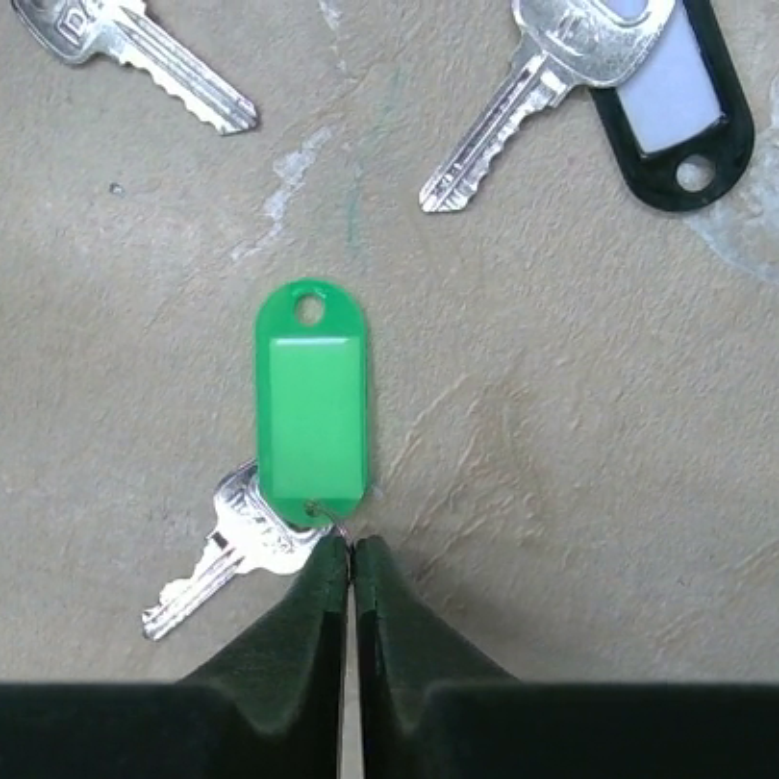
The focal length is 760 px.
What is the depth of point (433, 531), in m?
0.155
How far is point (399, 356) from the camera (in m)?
0.149
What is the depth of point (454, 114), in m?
0.138
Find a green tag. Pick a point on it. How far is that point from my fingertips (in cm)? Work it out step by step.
Where the fingertips would meet: pixel (351, 552), depth ≈ 15.0 cm
Green tag: pixel (312, 389), depth ≈ 14.9 cm
Ahead = object depth - fingertip depth = 14.9 - 15.0 = -0.1 cm
Right of the fingertips ≈ -0.8 cm
Down from the fingertips ≈ -3.2 cm
Total distance = √(ahead² + right² + down²) = √((-0.1)² + (-0.8)² + (-3.2)²) = 3.3 cm
